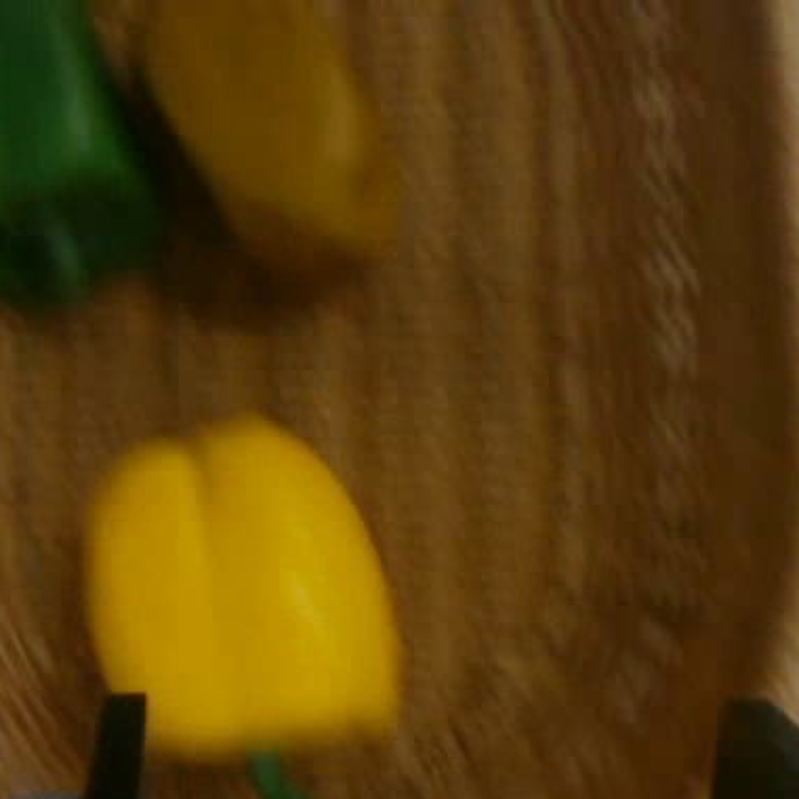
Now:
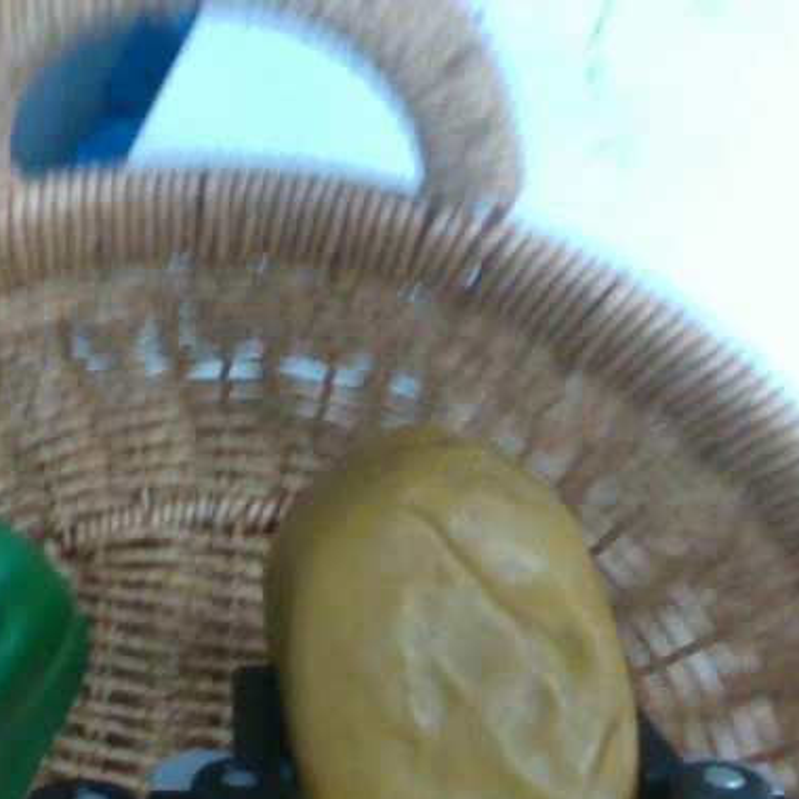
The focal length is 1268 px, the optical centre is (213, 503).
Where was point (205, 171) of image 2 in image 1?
out of view
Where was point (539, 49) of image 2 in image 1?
out of view
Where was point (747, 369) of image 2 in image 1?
out of view
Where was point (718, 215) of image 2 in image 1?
out of view
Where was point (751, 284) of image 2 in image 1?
out of view
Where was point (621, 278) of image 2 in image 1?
out of view
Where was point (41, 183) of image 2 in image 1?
out of view
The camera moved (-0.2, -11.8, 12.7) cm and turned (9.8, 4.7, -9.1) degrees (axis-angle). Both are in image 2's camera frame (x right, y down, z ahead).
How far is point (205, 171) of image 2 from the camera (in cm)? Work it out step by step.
Same point in image 1: out of view, so can't triangulate
Depth by eye ≈ 20.7 cm
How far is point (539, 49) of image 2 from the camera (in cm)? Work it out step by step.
Same point in image 1: out of view, so can't triangulate
Depth by eye ≈ 31.7 cm
